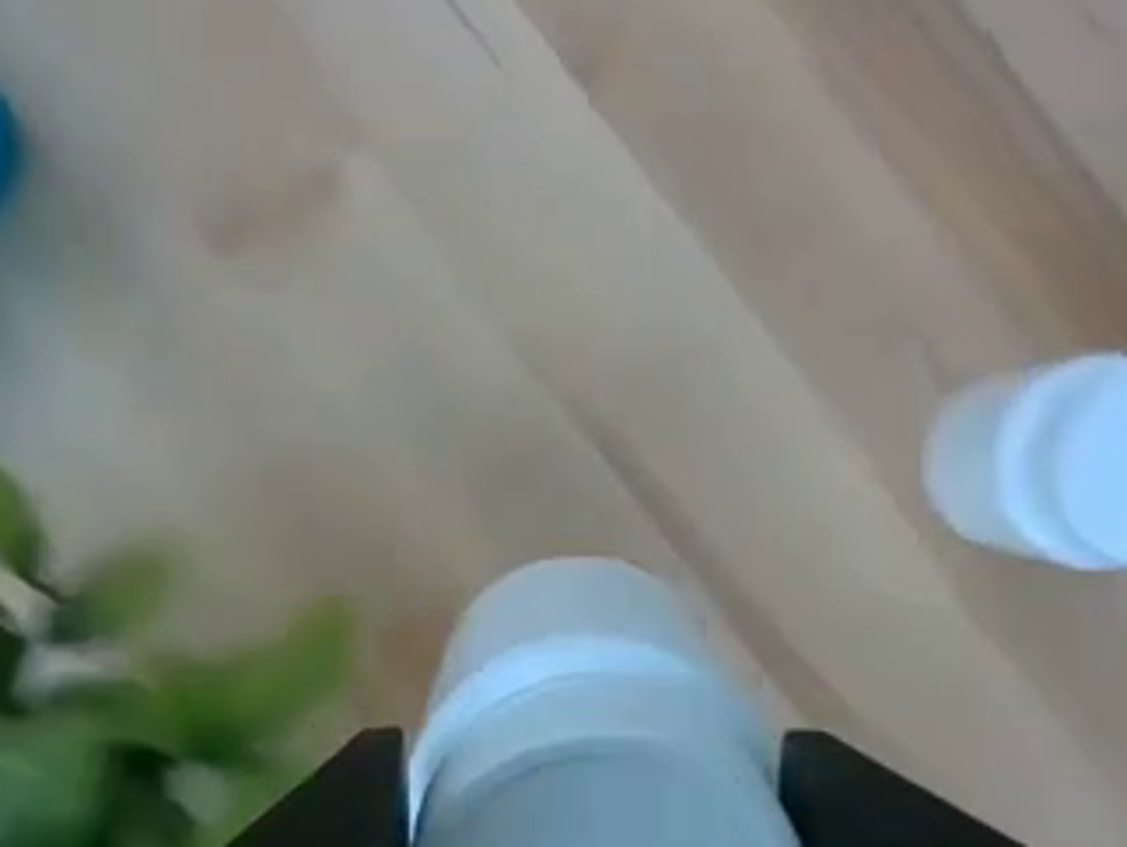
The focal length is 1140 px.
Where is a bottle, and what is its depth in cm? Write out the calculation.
Location: (1100, 453)
Edges: (1100, 355), (1100, 568)
Apparent size = 568 − 355 = 213 px
True size ≈ 3.8 cm
Depth = focal length × true size ÷ apparent size = 1140 × 3.8 ÷ 213 = 20.3 cm
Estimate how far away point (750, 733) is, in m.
0.106
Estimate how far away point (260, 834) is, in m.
0.082
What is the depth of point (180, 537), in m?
0.278
